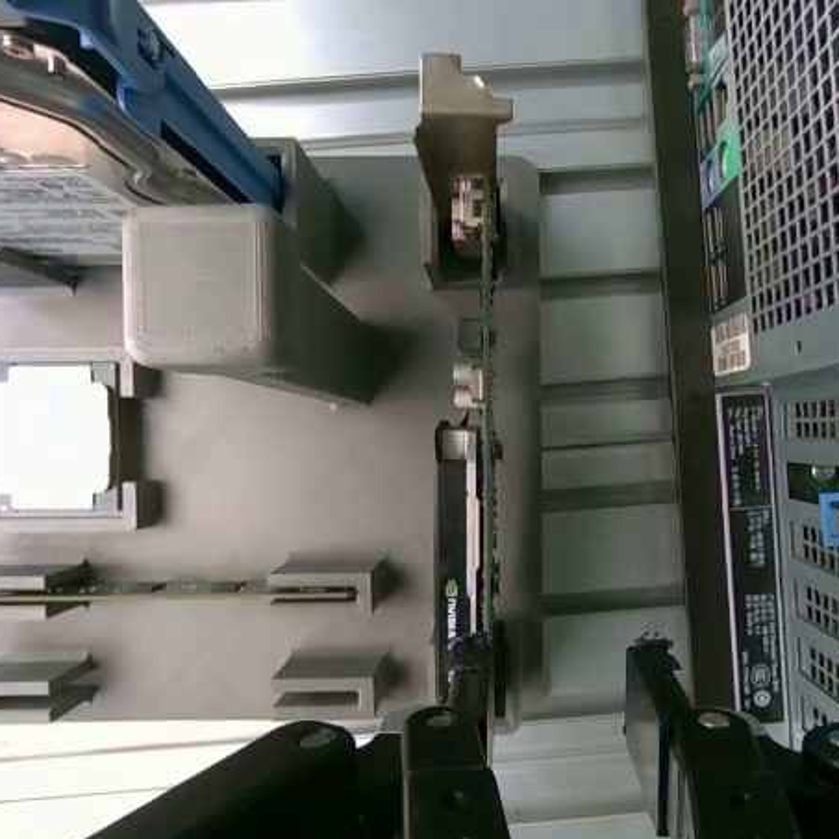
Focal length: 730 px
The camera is 0.276 m above the table.
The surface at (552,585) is 0.000 m above the table.
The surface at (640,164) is 0.000 m above the table.
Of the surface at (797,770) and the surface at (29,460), the surface at (29,460) is lower.
